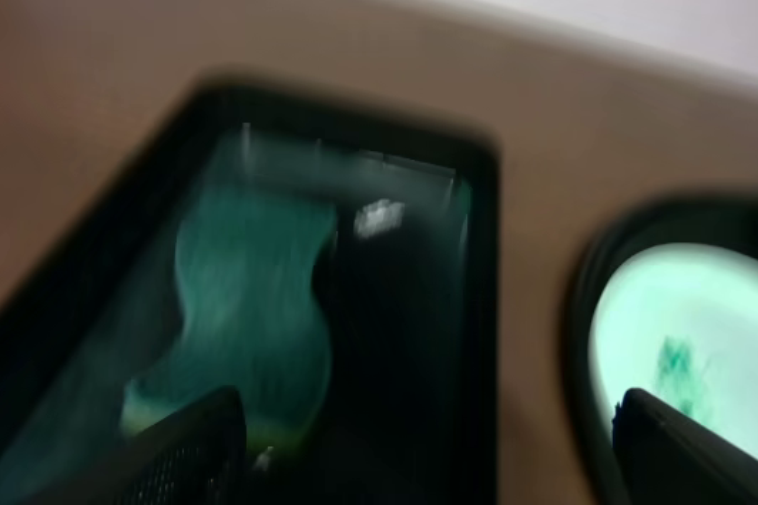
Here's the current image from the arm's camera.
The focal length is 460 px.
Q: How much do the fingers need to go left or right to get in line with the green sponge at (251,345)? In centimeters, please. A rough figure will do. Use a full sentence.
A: The side offset from the fingertips to the green sponge at (251,345) works out to 8 centimeters to the left.
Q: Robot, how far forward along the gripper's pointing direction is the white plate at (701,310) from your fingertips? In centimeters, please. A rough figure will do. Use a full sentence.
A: Projected onto the approach axis, the distance from the fingertips to the white plate at (701,310) comes to 18 centimeters.
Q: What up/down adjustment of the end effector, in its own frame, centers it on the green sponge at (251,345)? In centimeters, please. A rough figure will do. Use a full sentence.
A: The gripper's vertical error to the green sponge at (251,345), expressed in its own frame, is 5 centimeters down.
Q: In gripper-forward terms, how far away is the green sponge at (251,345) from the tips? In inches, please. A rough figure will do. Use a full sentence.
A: The axial distance from the jaws to the green sponge at (251,345) is 3 inches.
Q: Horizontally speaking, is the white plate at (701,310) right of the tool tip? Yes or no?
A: Yes
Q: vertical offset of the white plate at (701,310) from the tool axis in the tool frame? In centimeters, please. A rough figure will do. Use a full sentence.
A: The TCP, moving up or down in the gripper frame to center on the white plate at (701,310), needs to go 9 centimeters down.
